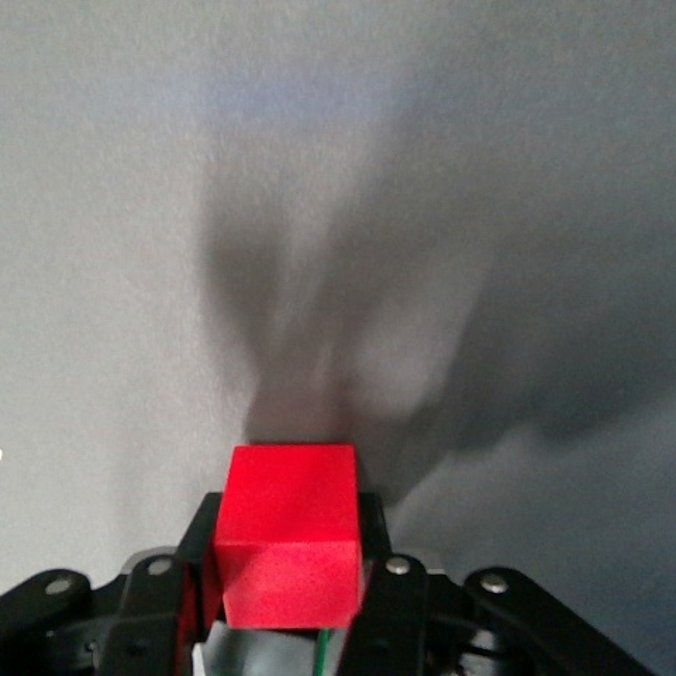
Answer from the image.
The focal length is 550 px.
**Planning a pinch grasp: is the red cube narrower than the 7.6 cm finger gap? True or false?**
true

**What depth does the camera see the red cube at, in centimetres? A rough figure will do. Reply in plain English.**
13 cm, roughly.

